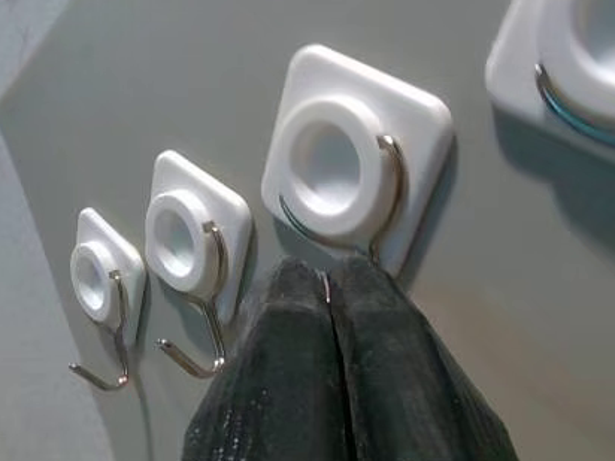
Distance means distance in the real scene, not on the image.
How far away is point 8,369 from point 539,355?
0.311m

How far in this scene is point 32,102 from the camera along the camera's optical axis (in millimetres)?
236

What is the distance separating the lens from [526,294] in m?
0.109

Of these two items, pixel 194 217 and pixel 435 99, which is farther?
pixel 194 217

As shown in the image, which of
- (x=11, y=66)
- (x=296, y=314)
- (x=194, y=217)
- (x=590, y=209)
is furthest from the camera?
(x=11, y=66)

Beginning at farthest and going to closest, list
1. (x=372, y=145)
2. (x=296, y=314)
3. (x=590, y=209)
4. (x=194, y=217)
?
(x=194, y=217) → (x=372, y=145) → (x=590, y=209) → (x=296, y=314)

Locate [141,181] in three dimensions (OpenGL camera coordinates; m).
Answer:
(-0.053, 0.016, -0.193)

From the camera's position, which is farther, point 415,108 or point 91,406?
point 91,406

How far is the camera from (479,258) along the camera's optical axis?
115 millimetres

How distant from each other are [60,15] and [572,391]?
196mm

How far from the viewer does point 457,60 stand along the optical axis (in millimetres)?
110

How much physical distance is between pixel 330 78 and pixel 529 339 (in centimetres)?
6.5

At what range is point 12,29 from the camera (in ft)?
0.773

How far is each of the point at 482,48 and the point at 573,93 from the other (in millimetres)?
21

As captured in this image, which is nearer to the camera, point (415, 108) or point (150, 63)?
point (415, 108)

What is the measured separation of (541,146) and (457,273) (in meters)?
0.029

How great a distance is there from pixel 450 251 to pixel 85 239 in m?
0.148

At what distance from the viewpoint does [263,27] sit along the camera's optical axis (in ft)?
0.467

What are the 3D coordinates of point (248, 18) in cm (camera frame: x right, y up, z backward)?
(-1.4, 5.0, -14.5)

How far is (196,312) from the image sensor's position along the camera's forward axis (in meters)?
0.184

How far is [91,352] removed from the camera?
247 millimetres

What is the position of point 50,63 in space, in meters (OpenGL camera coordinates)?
(-0.094, 0.061, -0.220)

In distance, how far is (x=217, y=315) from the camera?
174mm
